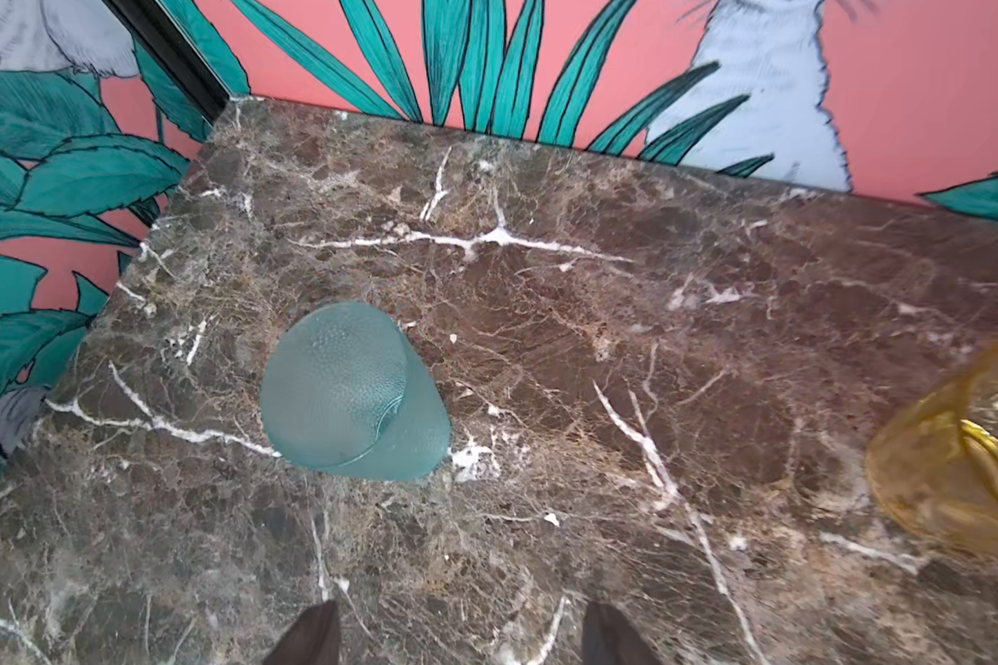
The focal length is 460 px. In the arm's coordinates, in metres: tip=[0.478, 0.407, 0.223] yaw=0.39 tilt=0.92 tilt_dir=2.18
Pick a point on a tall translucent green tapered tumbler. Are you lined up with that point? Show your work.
Tall translucent green tapered tumbler: pixel (353, 417)
Going straight down, the gripper lands at: (547, 602)
Offset right in the image ≈ -0.074 m
Offset up in the image ≈ 0.075 m
Image right, in the arm's axes = (cos(yaw), sin(yaw)) = (cos(0.39), sin(0.39)) = (0.925, 0.380)
Image up, in the arm's axes = (-sin(yaw), cos(yaw)) = (-0.380, 0.925)
Move = offset right × image right + offset up × image up = -0.074 × (0.925, 0.380) + 0.075 × (-0.380, 0.925) = (-0.097, 0.041) m
Target = tip + move = (0.478, 0.407) + (-0.097, 0.041) = (0.381, 0.448) m
Distance to move = √((-0.097)² + 0.041²) = 0.105 m
Lined up (within 0.02 m)? 0.105 ≥ 0.02, so no
